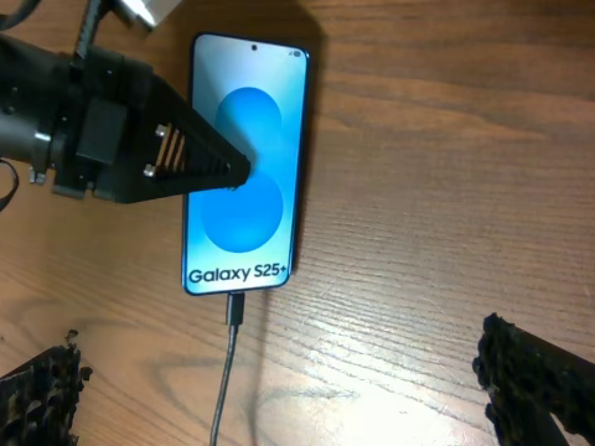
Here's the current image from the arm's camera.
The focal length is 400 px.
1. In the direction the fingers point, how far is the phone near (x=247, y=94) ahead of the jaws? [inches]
7.4
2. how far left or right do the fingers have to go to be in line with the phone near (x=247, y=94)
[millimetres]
10 to the left
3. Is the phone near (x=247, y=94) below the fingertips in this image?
no
